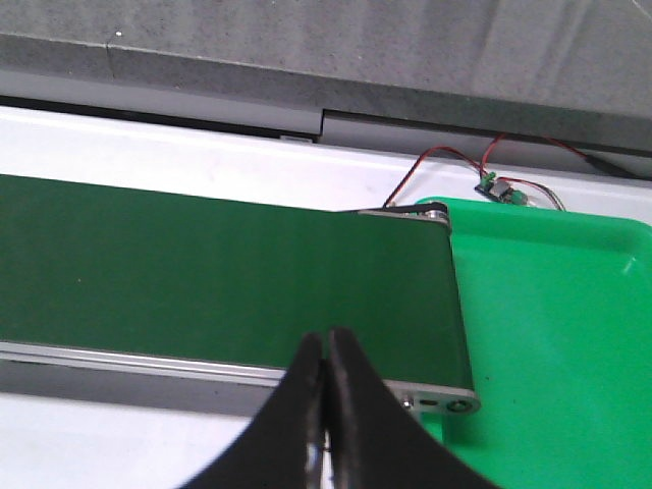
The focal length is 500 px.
distance camera point (592, 319)

44.5 centimetres

Which is nearer to us in this shot, point (412, 84) or point (318, 251)?

Point (318, 251)

What depth would a depth sensor at the camera report for point (259, 399)?

33.8 centimetres

Check whether point (642, 430) lies at a greater depth than point (304, 23). (yes/no)

No

what depth is point (523, 354) at

41.3 centimetres

